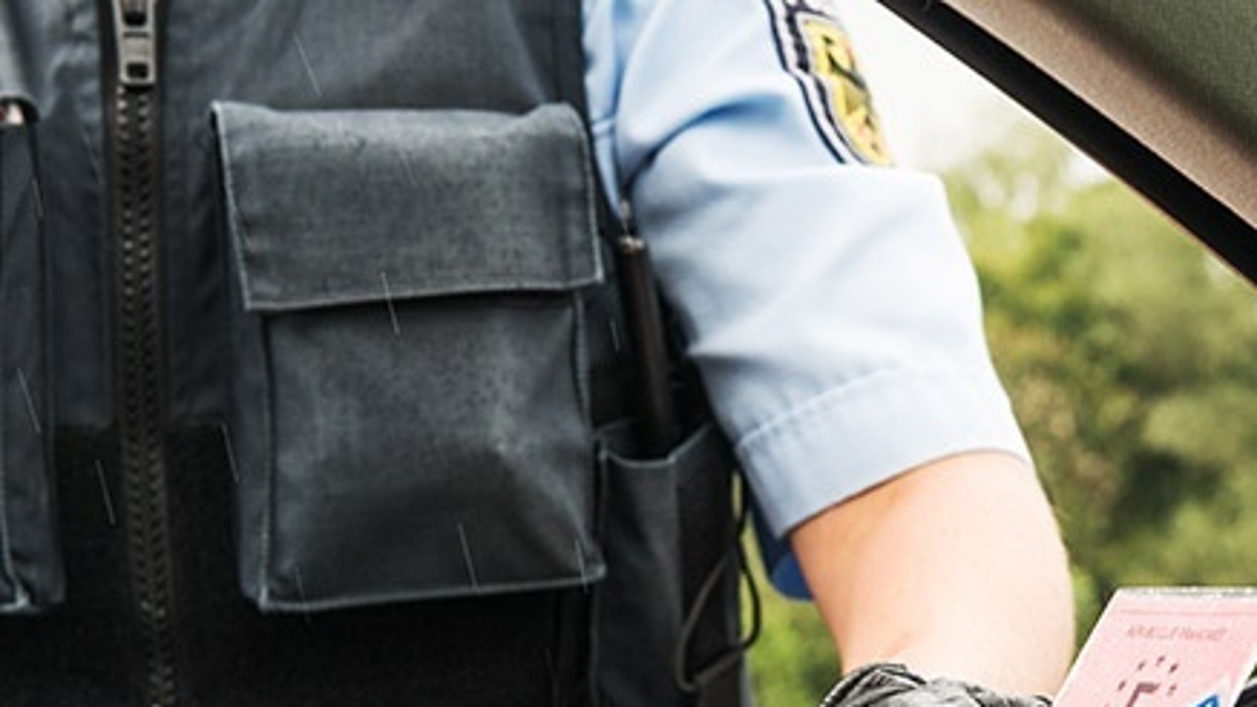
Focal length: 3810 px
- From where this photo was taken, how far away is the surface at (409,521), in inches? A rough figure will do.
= 55
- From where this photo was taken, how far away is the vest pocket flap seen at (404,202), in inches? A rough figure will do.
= 56
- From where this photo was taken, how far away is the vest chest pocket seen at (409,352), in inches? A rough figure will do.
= 55
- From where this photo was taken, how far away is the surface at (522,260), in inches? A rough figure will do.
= 56
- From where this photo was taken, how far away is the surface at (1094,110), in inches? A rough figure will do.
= 39
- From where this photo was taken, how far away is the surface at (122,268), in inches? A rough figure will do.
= 55
